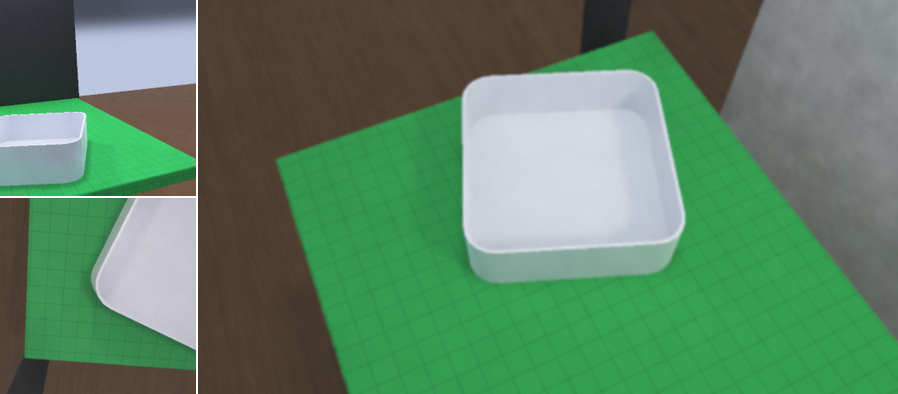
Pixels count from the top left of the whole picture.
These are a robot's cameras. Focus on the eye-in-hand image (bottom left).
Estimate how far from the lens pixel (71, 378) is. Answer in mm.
about 1143 mm

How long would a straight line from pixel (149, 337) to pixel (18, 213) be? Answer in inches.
about 31 in

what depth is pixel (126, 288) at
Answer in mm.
about 428 mm

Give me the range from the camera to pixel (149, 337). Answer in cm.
about 45 cm

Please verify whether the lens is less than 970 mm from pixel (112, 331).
yes

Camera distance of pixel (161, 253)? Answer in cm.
about 42 cm

